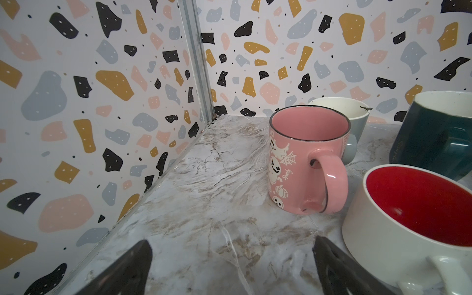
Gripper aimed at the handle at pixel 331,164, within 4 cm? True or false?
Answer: false
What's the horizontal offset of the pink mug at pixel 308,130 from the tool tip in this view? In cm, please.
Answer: right: 10.8 cm
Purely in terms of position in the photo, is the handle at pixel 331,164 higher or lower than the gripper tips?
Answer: higher
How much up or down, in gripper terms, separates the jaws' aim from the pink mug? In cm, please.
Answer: up: 1.3 cm
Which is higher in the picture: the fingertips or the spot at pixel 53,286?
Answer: the fingertips
